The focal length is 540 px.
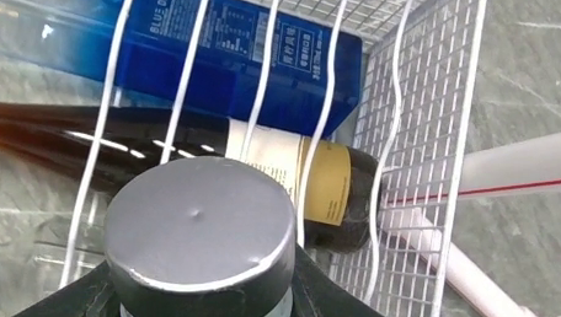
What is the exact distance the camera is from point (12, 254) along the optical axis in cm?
30.9

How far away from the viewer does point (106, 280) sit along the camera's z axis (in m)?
0.101

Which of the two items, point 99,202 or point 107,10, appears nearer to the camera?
point 107,10

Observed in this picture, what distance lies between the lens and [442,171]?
297 mm

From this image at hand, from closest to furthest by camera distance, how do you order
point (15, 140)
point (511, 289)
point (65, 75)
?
point (15, 140)
point (65, 75)
point (511, 289)

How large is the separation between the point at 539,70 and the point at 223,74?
1.019ft

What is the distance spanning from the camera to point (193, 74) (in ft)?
1.114

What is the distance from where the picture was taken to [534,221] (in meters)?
0.475

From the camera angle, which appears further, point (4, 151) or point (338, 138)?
point (338, 138)

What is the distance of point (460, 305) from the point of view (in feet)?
1.451

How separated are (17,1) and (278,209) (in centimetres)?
28.1

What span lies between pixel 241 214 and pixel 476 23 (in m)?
0.251

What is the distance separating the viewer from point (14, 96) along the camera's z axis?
370mm

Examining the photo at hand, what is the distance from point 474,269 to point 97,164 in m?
0.293

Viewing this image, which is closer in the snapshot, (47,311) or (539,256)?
(47,311)

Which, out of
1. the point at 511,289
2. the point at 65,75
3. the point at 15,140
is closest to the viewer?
the point at 15,140

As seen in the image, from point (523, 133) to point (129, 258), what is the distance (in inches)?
18.22

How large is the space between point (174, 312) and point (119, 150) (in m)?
0.257

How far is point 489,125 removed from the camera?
0.476 meters

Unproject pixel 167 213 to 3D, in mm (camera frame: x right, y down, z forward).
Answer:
(-21, 10, 95)

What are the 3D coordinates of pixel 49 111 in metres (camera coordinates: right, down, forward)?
(-0.148, -0.030, 0.331)

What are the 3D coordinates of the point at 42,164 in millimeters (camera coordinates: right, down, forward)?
(-153, 3, 330)

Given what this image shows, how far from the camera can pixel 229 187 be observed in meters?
0.099
